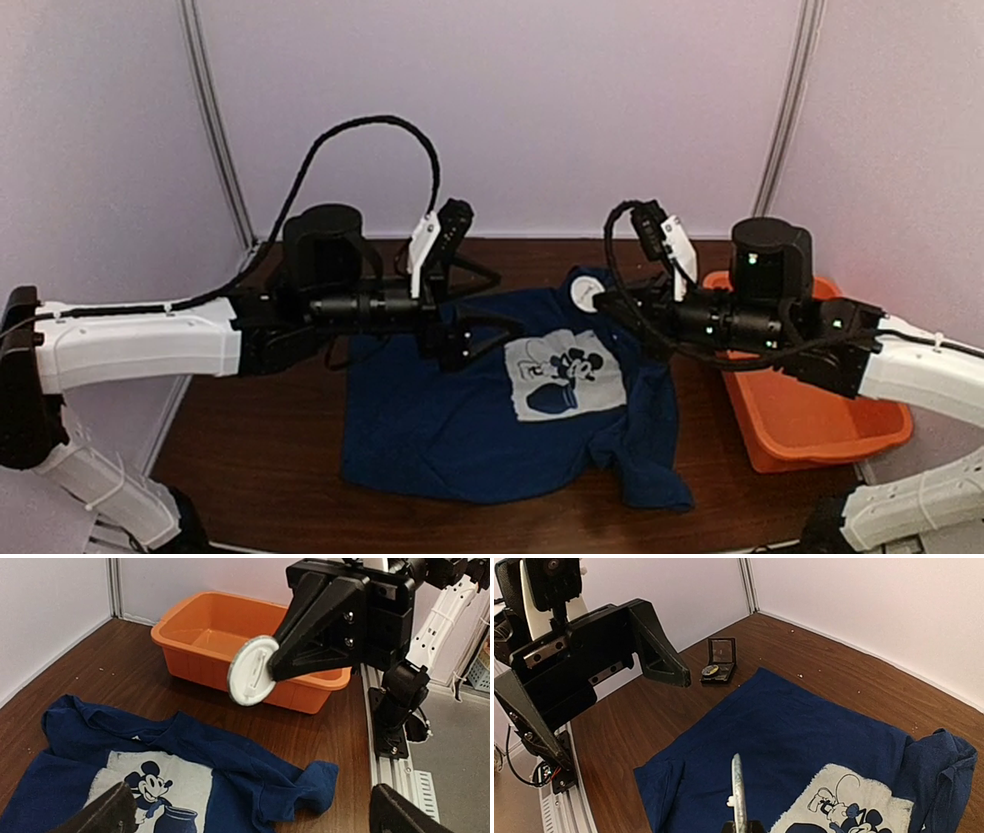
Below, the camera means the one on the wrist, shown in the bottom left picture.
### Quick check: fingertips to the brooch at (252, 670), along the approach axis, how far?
3.2 in

